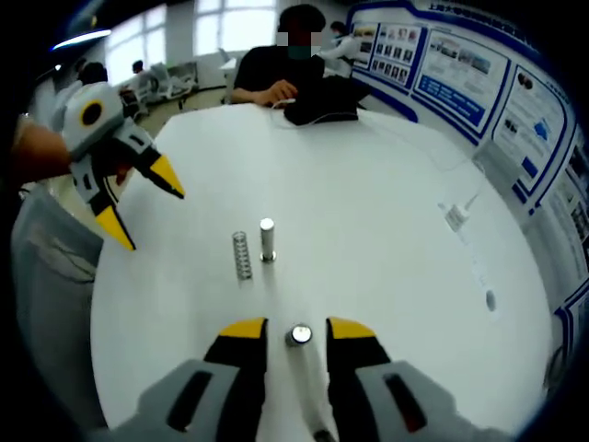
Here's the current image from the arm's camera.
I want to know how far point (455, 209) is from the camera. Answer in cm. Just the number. 25.7
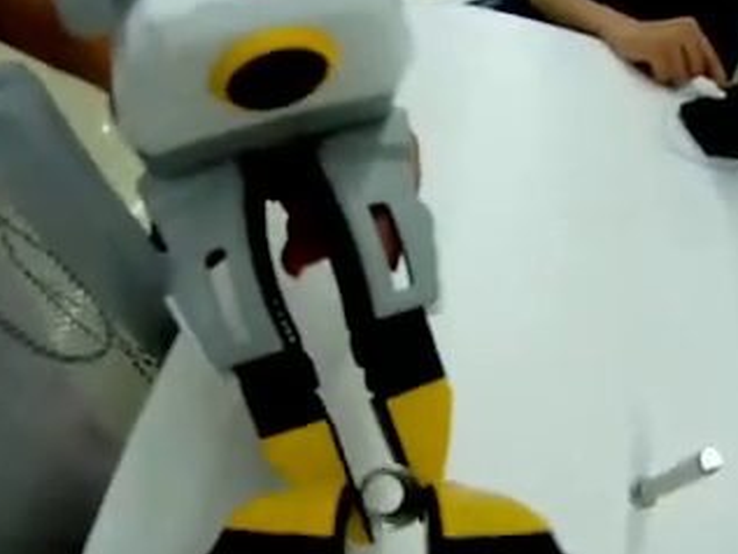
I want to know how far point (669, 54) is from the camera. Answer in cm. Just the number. 42.7
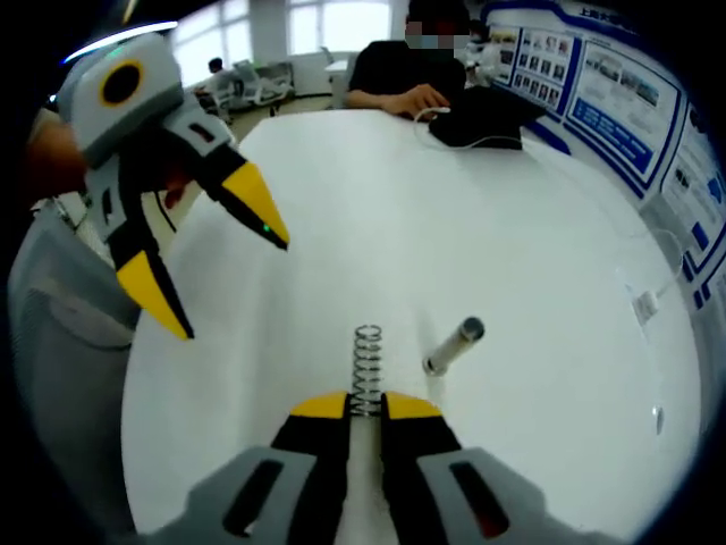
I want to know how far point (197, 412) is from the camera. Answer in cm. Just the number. 11.1
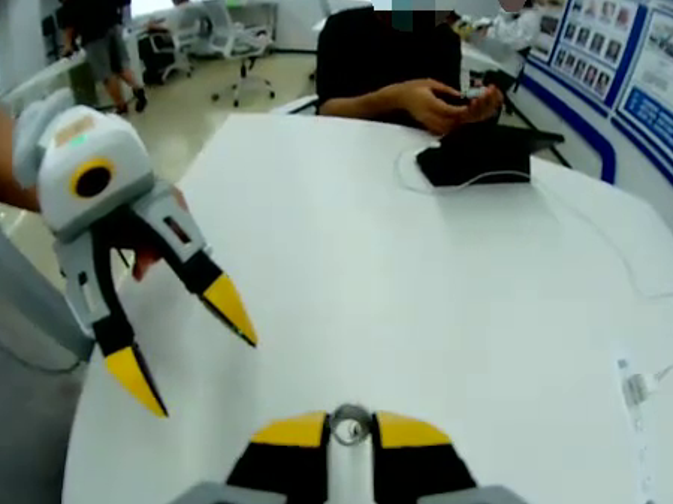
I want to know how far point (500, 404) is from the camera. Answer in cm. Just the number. 22.9
